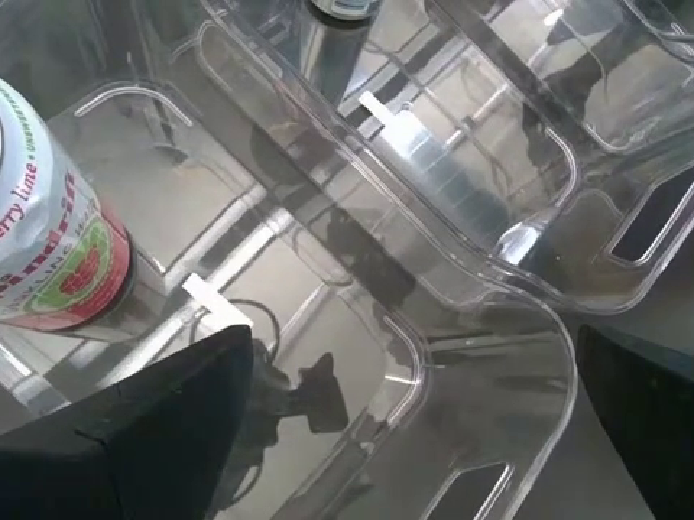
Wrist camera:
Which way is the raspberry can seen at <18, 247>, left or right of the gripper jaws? left
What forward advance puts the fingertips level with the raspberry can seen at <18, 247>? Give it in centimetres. 1.5 cm
